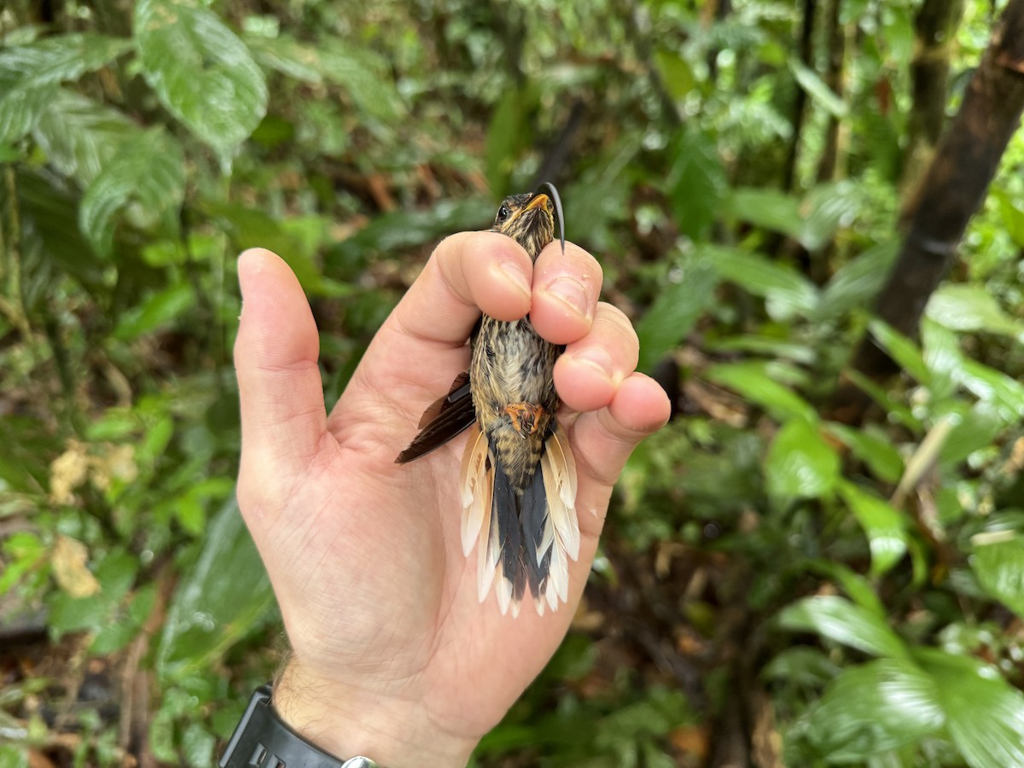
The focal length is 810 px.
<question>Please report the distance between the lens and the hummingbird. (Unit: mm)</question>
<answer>215 millimetres</answer>
